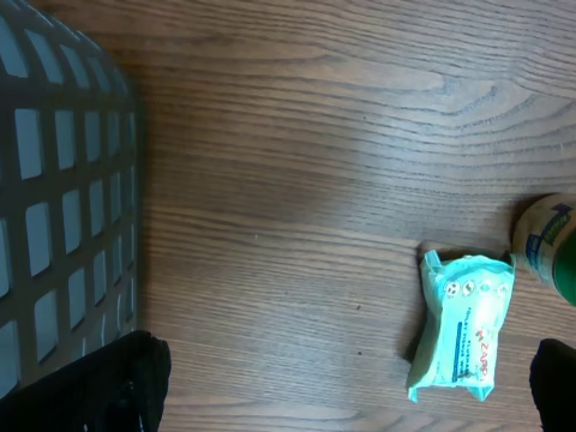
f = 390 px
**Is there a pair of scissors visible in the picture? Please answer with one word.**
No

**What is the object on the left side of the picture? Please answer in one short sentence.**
It is a grey plastic basket with rectangular openings.

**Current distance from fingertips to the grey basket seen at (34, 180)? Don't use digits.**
Thirteen centimetres

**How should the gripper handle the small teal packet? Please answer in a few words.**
Grasp it gently across its narrow width.

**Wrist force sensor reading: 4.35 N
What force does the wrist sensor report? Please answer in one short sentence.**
The wrist sensor reports a force of 4.35 N.

